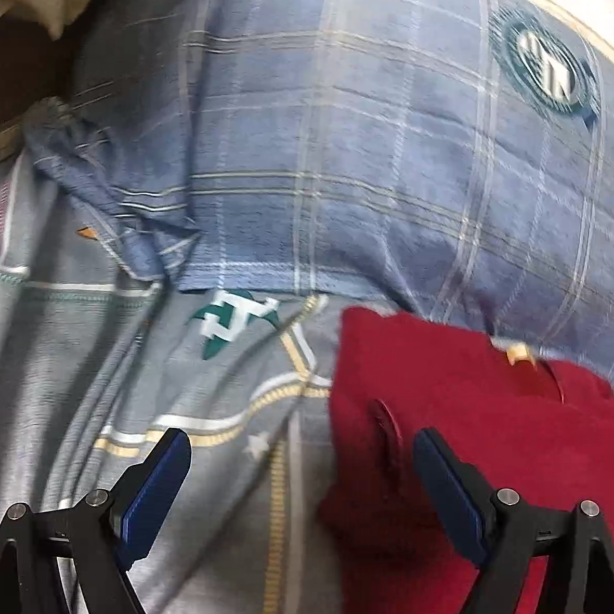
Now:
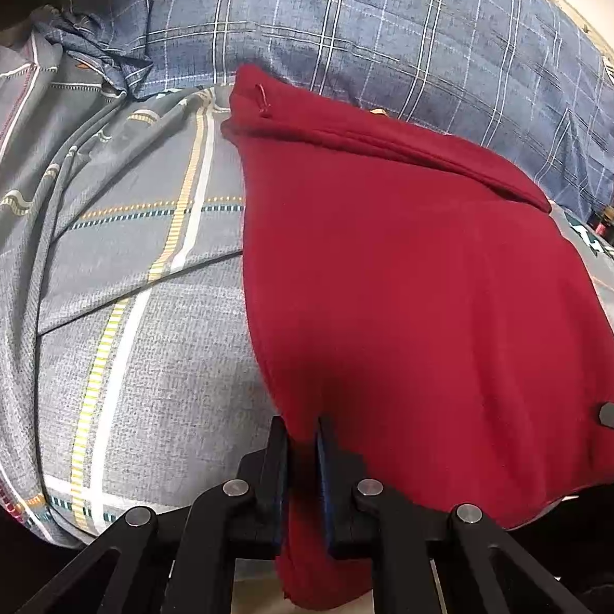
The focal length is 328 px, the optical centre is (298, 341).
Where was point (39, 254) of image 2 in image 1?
out of view
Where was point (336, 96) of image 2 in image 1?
[468, 321]
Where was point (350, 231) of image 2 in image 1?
out of view
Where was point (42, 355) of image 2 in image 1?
out of view
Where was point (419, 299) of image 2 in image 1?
out of view
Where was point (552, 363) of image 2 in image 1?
out of view
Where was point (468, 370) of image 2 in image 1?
out of view
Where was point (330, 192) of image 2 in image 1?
out of view
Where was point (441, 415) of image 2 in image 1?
out of view
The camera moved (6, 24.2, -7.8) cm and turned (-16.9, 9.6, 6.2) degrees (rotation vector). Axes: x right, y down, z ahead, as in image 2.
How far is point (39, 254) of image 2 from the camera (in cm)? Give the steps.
Match in image 1: out of view, so can't triangulate
Depth by eye ≈ 16.0 cm
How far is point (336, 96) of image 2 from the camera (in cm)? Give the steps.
Match in image 1: (468, 321)
Lens distortion: too large to triangulate
Depth by eye ≈ 39.3 cm
